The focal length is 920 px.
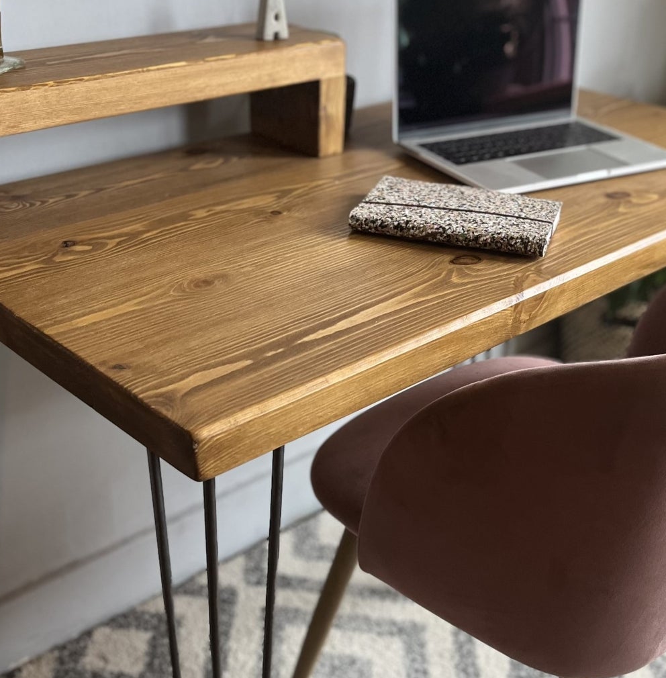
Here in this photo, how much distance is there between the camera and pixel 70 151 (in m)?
1.17

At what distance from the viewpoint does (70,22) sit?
1105mm

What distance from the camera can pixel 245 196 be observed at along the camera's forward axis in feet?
3.55

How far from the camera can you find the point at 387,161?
3.95ft

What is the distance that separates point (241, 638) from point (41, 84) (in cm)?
90

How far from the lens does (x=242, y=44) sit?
3.62 ft

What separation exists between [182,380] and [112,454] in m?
0.71

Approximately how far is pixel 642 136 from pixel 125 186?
756 millimetres

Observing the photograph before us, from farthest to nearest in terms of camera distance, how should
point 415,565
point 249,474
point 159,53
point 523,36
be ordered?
point 249,474 → point 523,36 → point 159,53 → point 415,565

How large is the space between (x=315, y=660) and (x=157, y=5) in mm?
892

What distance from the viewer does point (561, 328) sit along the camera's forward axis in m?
2.01

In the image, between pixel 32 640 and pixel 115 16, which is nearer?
pixel 115 16

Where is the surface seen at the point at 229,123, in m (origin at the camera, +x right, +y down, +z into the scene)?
(-0.15, -0.31, 1.31)

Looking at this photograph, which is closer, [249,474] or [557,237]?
[557,237]

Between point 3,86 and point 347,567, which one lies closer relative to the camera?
point 3,86

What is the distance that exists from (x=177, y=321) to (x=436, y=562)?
1.04 ft

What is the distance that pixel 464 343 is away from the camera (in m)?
0.84

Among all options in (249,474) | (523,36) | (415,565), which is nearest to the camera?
(415,565)

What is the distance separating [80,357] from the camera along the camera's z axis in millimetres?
752

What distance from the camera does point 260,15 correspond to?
1.12m

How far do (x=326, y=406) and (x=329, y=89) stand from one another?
1.82 ft

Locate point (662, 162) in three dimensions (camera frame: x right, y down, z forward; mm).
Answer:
(440, -236, 1221)

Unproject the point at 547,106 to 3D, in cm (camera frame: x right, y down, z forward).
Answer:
(32, -35, 139)
